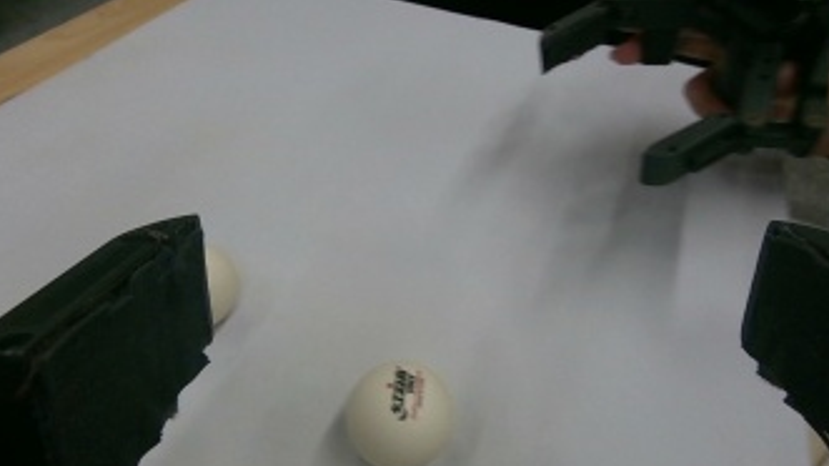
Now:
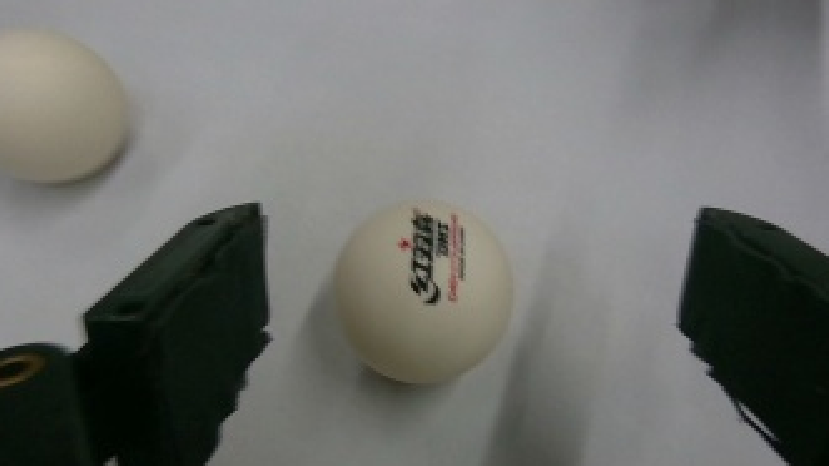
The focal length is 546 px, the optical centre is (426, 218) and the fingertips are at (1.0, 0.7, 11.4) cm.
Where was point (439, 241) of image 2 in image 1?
[409, 385]
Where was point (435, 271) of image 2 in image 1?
[405, 401]
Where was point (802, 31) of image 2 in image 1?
[665, 254]
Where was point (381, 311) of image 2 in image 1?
[372, 423]
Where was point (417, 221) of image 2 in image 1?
[397, 373]
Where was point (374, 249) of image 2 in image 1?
[372, 387]
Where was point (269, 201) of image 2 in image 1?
[309, 354]
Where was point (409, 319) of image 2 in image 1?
[388, 428]
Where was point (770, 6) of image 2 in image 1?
[646, 235]
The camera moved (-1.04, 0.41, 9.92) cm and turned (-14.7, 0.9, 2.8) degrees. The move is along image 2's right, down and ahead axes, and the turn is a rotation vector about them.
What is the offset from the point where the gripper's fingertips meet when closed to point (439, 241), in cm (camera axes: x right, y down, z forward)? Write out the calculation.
Match in image 1: (409, 385)
Lens distortion: small
With the camera's turn undone = (409, 385) rotated by (14.7, -0.9, -2.8) degrees = (406, 241)
Parallax in x = 406 - 439 = -33 px
Pixels from centre = 406 - 426 = -20 px
Depth = (focal length · move right - pixels from centre · move ahead) / parallax = (546 · (-1.04) - (-20) · 9.92) / (-33) = (-567.84 - (-198.4)) / (-33) = -369.44 / (-33) = 11.2 cm
Right of the camera = (x - centre x) · depth / focal length = (439 - 426) · 11.2 / 546 = 0.3 cm
Down from the camera = (y - centre y) · depth / focal length = (241 - 218) · 11.2 / 546 = 0.5 cm
From the fingertips = (right, down, depth) - fingertips = (0.3, 0.5, 11.2) - (1.0, 0.7, 11.4) = (-0.7, -0.2, -0.2) cm
Is that point where the fingertips would close? yes
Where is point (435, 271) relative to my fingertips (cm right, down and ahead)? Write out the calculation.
Match in image 1: (405, 401)
Lens distortion: small
With the camera's turn undone = (405, 401) rotated by (14.7, -0.9, -2.8) degrees = (403, 256)
Parallax in x = 403 - 435 = -32 px
Pixels from centre = 403 - 426 = -23 px
Depth = (focal length · move right - pixels from centre · move ahead) / parallax = (546 · (-1.04) - (-23) · 9.92) / (-32) = (-567.84 - (-228.16)) / (-32) = -339.68 / (-32) = 10.6 cm
Right of the camera = (x - centre x) · depth / focal length = (435 - 426) · 10.6 / 546 = 0.2 cm
Down from the camera = (y - centre y) · depth / focal length = (271 - 218) · 10.6 / 546 = 1.0 cm
From the fingertips = (right, down, depth) - fingertips = (0.2, 1.0, 10.6) - (1.0, 0.7, 11.4) = (-0.8, 0.3, -0.8) cm
Is that point where the fingertips would close? yes
